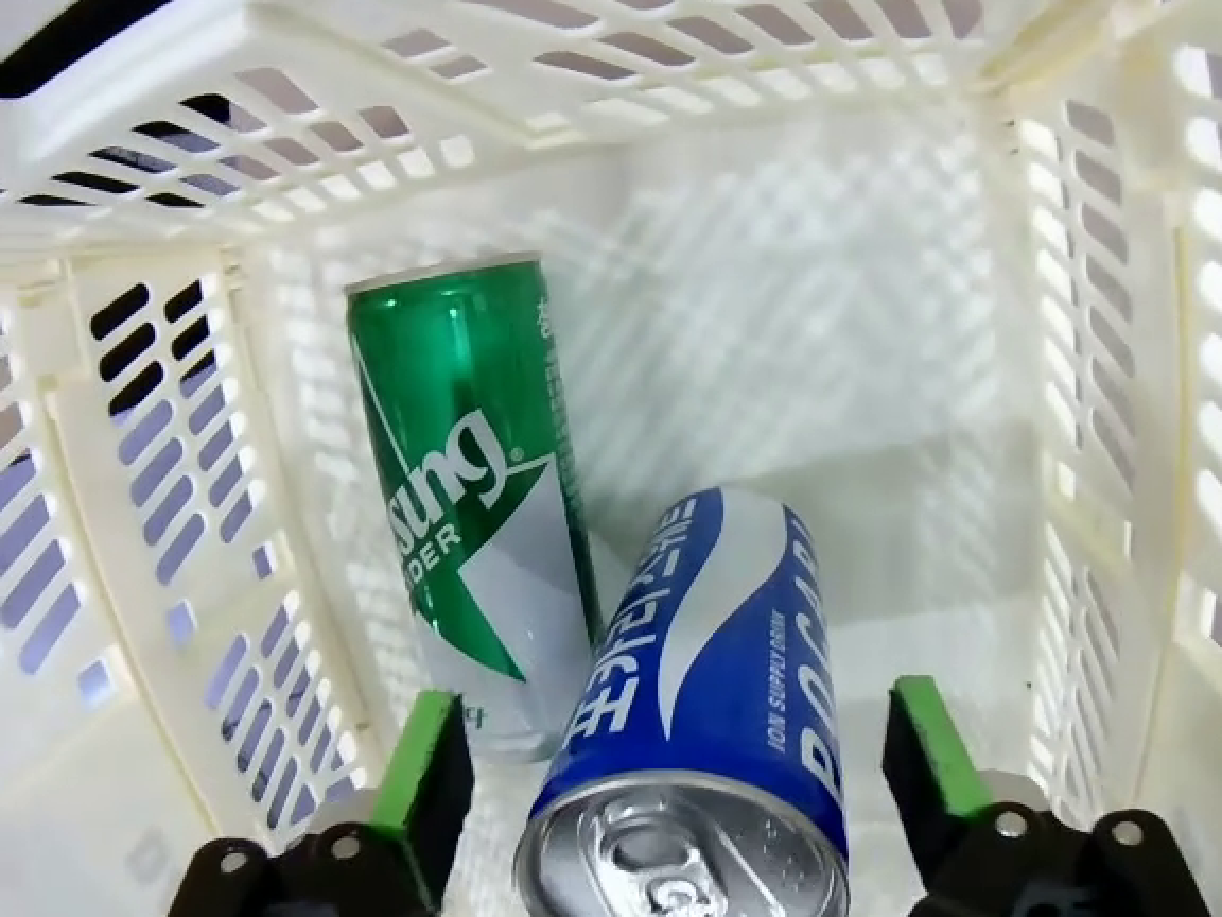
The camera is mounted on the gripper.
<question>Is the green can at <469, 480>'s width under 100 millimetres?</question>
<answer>yes</answer>
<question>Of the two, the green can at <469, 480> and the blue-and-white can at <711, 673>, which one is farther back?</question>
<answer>the green can</answer>
